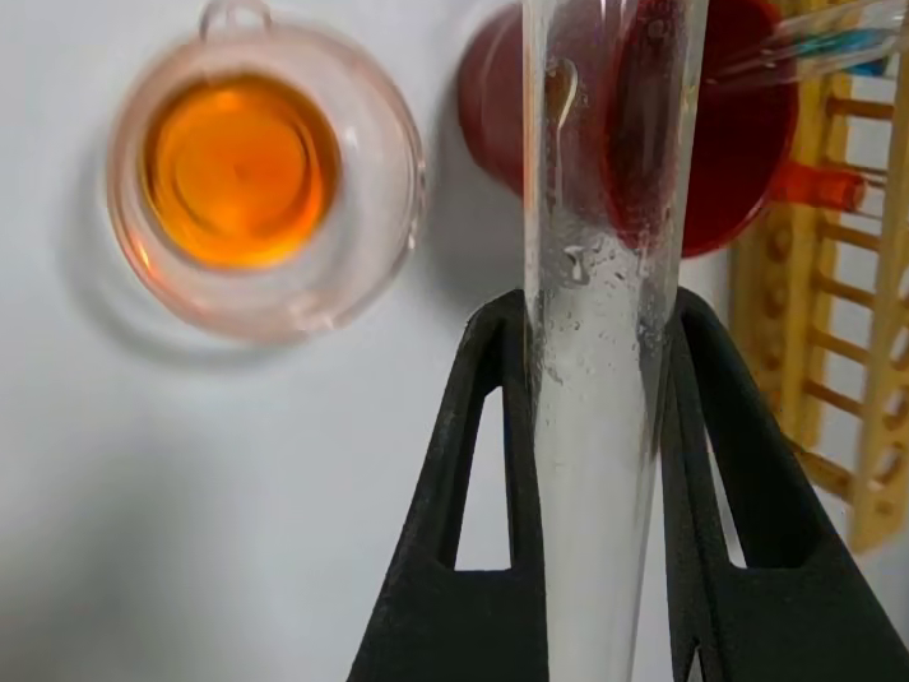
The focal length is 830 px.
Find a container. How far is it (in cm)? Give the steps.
Position in the image: (247, 170)
Opposite edges: (157, 297), (375, 61)
Size in pixels = sqrt((375 - 157)^2 + (297 - 61)^2) = 321 px
Real size ≈ 10.3 cm
Distance from the camera = focal length * real size / size in pixels = 830 * 10.3 / 321 = 26.6 cm
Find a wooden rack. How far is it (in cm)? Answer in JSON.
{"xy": [885, 263], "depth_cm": 32.9}
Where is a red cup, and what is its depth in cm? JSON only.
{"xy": [719, 112], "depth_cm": 27.9}
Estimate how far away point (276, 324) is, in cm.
28.3
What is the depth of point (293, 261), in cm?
27.9
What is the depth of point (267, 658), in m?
0.32
